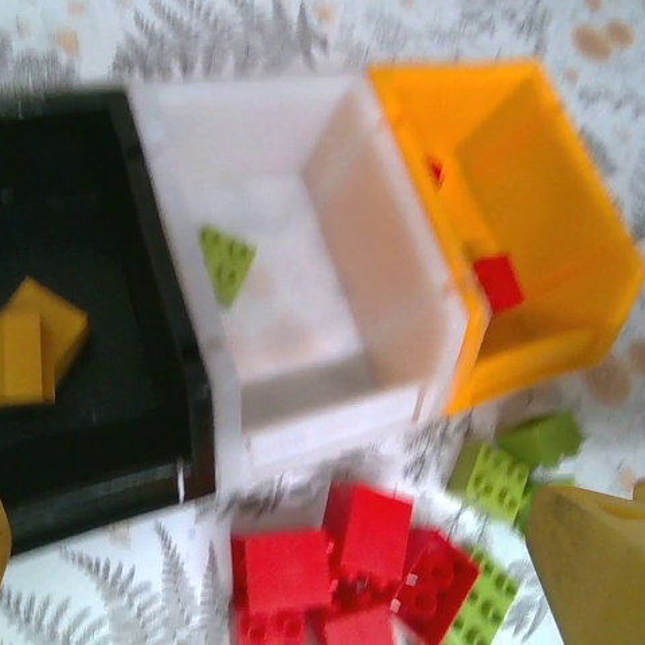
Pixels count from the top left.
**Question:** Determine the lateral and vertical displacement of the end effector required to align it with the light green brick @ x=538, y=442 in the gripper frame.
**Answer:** 0.149 m to the right; 0.108 m down.

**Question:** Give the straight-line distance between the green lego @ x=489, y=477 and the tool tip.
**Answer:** Roughly 0.226 m.

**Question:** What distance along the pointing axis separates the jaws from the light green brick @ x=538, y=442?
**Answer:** Roughly 0.155 m.

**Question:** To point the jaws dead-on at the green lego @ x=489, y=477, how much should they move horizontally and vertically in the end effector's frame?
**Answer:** 0.122 m to the right; 0.124 m down.

